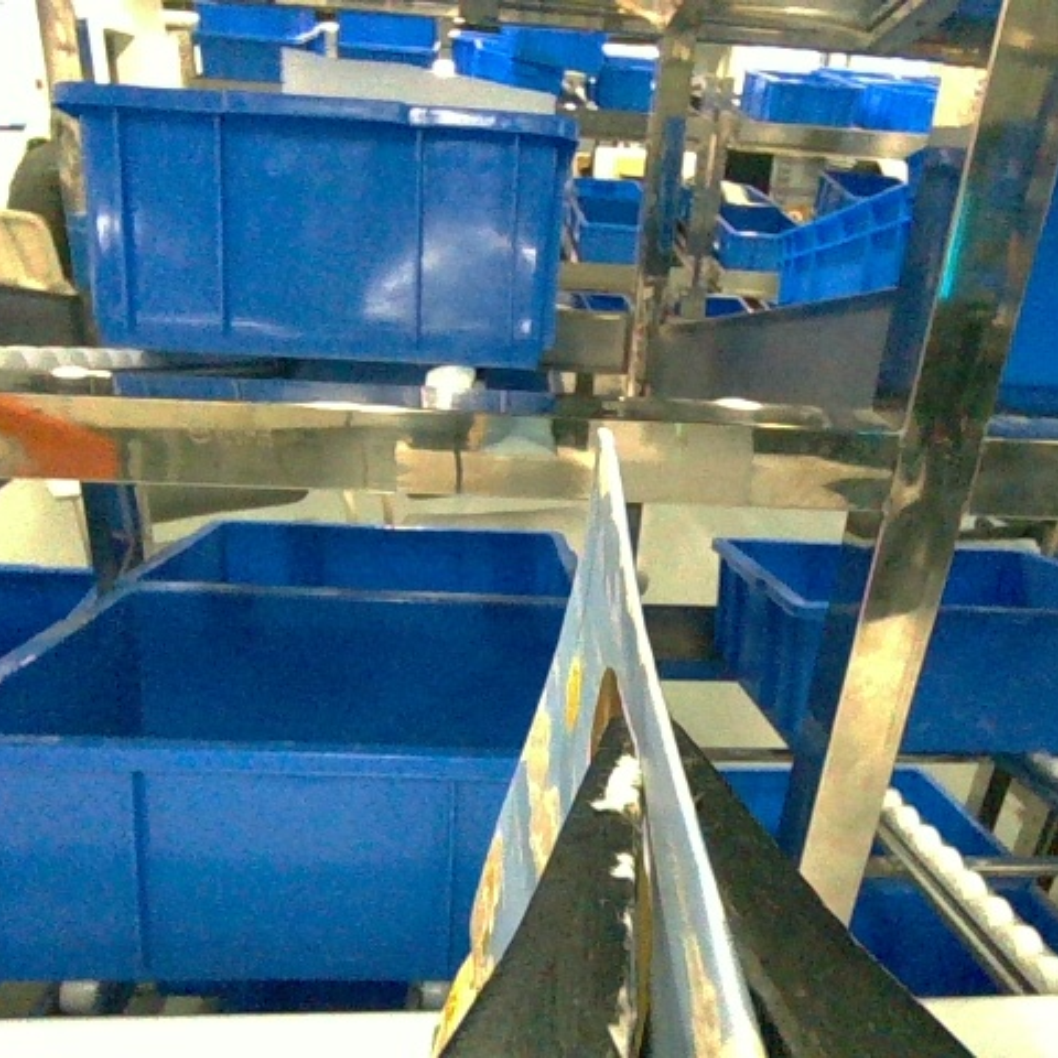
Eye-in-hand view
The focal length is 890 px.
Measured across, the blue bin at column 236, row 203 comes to 17 centimetres.
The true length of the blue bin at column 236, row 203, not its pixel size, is 32 centimetres.
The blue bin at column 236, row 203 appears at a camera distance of 60 centimetres.
